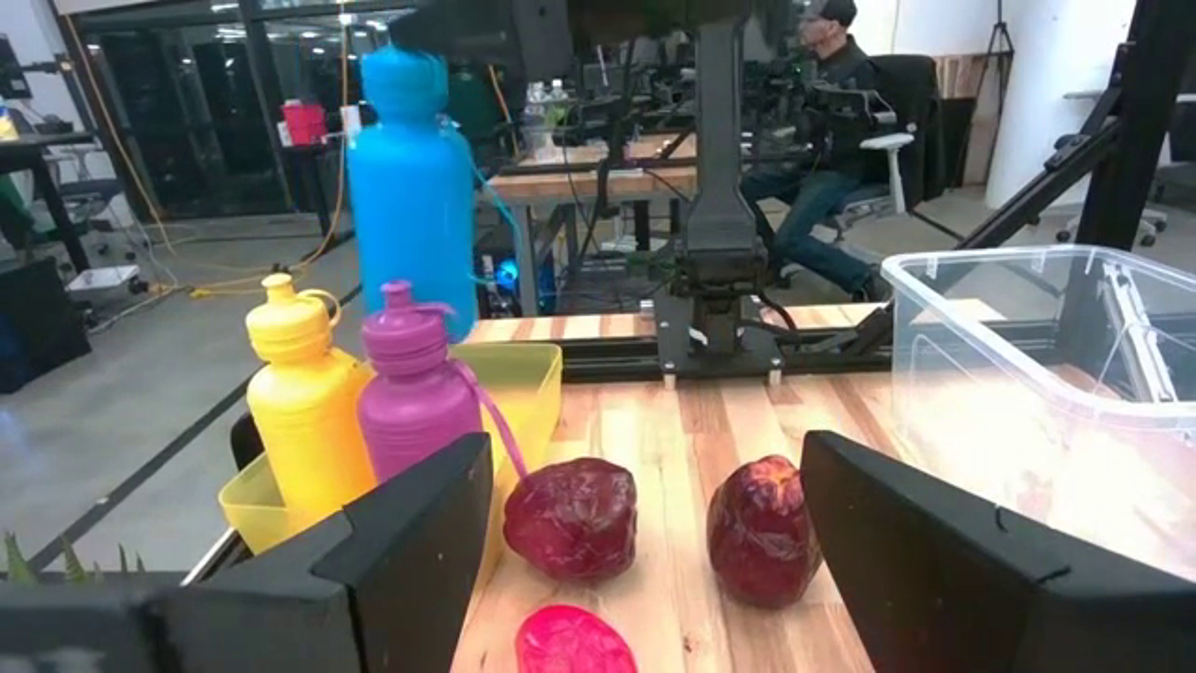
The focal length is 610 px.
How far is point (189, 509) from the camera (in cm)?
187.7
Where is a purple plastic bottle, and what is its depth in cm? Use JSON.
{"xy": [421, 402], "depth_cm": 35.0}
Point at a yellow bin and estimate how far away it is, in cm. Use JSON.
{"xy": [516, 367], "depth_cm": 60.4}
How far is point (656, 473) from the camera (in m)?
0.494
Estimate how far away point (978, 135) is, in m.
4.120
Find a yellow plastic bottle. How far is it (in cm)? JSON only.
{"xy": [309, 382], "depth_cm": 37.7}
